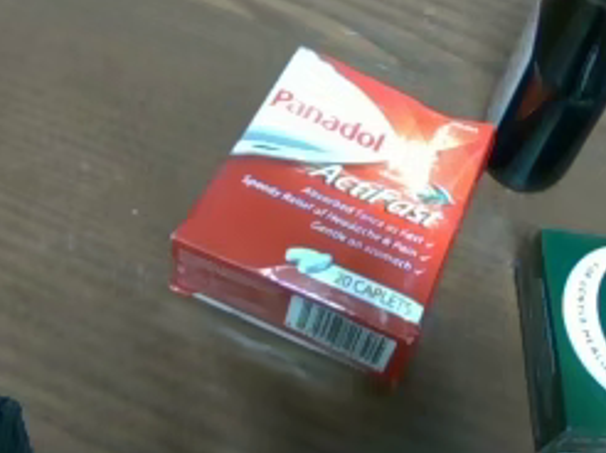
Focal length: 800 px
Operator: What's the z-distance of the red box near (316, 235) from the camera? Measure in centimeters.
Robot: 22.3 cm
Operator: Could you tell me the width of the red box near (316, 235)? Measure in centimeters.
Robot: 6.9 cm
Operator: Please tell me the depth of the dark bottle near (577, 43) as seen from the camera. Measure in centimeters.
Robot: 24.1 cm
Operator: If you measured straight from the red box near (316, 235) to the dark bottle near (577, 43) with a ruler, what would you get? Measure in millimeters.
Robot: 97 mm
